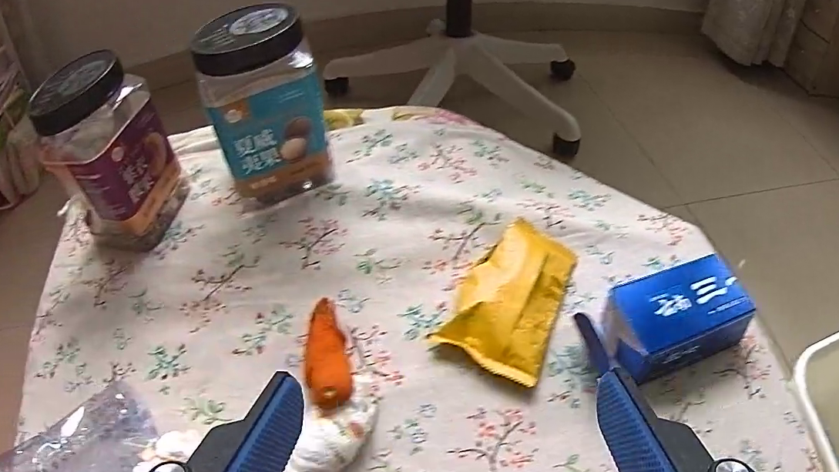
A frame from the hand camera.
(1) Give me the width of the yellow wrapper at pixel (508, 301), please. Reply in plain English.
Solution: I'd estimate 71 mm.
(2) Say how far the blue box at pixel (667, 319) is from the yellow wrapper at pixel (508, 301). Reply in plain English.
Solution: Roughly 110 mm in a straight line.
